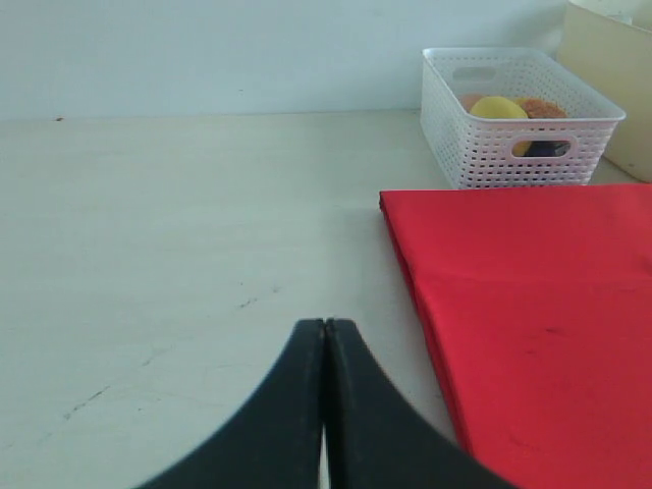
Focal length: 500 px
Toward the red cloth at (528, 280), the white perforated basket at (472, 147) must move in the image in this vertical direction: down.
In image coordinates, the white perforated basket at (472, 147) lies on the following side of the gripper: right.
For the red cloth at (528, 280) to be centred across the width of the image, it must move to the left.
